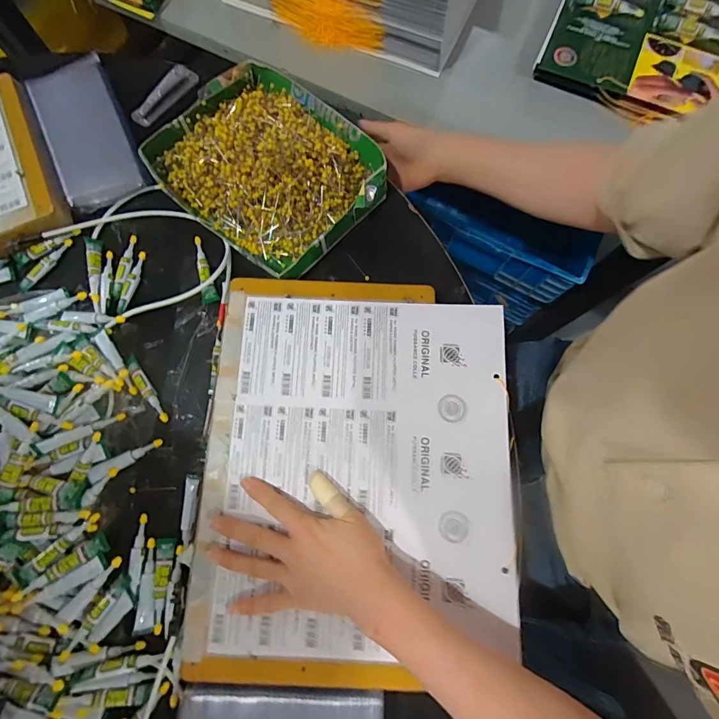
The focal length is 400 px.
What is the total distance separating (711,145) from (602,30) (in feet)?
1.54

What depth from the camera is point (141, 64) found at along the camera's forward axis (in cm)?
55.3

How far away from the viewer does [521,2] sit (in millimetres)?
663

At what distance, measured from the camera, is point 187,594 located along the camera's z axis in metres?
0.37

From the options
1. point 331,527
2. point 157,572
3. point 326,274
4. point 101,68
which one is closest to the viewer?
point 331,527

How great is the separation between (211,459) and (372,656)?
0.23 meters

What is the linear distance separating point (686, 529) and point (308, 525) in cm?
27.2

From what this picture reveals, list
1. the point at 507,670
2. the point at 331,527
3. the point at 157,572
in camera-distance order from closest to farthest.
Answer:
the point at 507,670 → the point at 331,527 → the point at 157,572

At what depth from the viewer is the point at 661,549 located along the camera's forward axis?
208mm

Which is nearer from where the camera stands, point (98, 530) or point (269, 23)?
point (98, 530)

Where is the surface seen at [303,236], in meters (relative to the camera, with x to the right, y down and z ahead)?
(-0.068, -0.150, 0.489)

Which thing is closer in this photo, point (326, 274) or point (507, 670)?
point (507, 670)

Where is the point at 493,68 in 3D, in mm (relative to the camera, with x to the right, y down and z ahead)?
(193, -418, 575)

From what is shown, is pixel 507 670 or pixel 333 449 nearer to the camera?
pixel 507 670

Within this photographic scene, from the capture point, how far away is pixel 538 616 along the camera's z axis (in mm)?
451

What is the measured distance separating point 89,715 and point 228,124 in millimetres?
621

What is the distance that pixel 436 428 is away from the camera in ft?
1.32

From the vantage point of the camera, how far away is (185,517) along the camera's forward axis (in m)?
0.41

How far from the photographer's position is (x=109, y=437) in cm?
43.6

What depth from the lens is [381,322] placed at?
43.0cm

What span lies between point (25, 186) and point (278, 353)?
36.9 cm

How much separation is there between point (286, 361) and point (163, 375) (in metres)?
0.15

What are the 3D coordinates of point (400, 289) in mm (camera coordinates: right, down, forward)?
(45, -78, 446)
